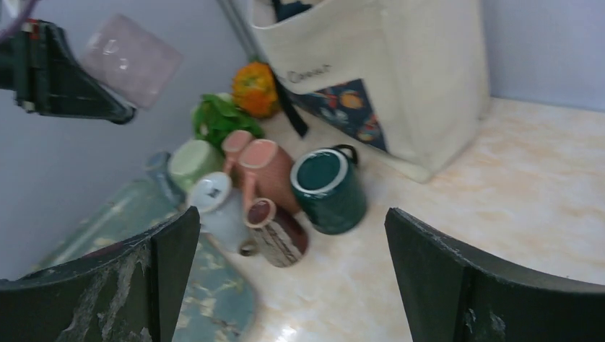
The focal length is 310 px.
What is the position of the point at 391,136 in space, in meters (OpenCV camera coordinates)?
(0.116, -0.045, 0.406)

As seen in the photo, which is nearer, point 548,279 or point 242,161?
point 548,279

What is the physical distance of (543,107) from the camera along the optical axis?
42.3 cm

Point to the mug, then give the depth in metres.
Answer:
[211, 203], 0.404 metres

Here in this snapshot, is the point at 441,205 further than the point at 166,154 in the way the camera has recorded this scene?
No

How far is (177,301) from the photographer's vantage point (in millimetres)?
120

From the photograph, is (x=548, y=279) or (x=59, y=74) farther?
(x=59, y=74)

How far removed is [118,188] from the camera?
676 millimetres

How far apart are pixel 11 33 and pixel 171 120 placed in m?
0.408

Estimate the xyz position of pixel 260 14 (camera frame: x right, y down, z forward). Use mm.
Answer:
(-50, -188, 372)

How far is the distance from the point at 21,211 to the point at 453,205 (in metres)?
0.727

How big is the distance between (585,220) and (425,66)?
0.231 meters

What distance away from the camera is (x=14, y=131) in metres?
0.525

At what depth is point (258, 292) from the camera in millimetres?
402

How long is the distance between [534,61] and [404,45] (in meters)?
0.243

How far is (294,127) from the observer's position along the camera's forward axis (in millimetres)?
536

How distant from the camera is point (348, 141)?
20.21 inches

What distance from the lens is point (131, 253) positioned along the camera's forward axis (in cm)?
8.8
